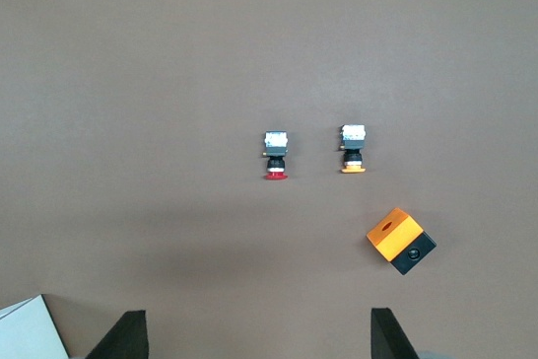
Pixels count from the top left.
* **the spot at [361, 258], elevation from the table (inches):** 0
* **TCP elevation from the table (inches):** 19
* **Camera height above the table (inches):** 25
